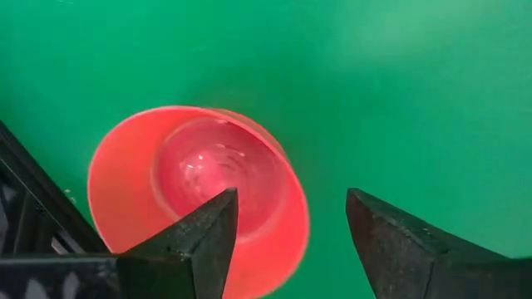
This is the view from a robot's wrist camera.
> how much do we shift the wrist sideways to center the fingers on the red bowl at (x=199, y=179)
Measure in metres. Number only. Use signs: + is right.
-0.055
> How far should I advance the hand so its fingertips are level with the red bowl at (x=199, y=179), in metres? Number only.
0.062
